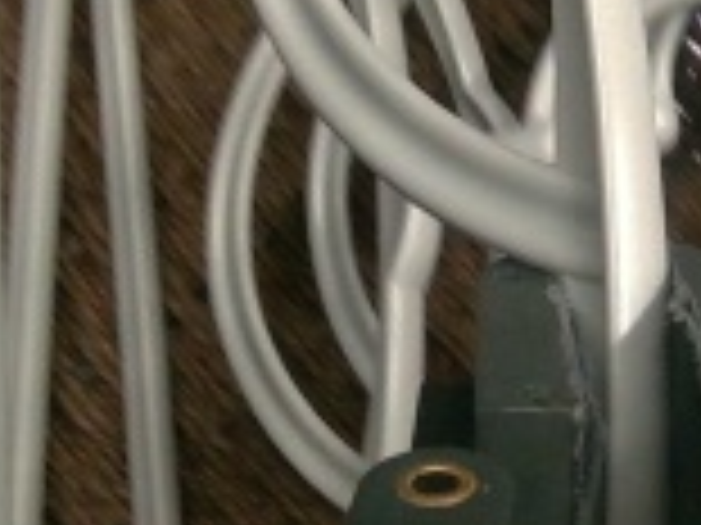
measured depth of the spot at (183, 454) (millimeters) ... 242
the spot at (183, 29) range from camera (millimeters) ... 273
the spot at (359, 133) distance from lens (millimeters) ... 102
the spot at (336, 436) distance from lens (millimeters) ... 237
depth reading for the spot at (639, 328) (millimeters) ... 89
line length the spot at (359, 133) to the spot at (183, 454) (millimeters) ... 157
the spot at (56, 441) depth estimate (millimeters) ... 245
the spot at (174, 346) z-depth (millimeters) ... 250
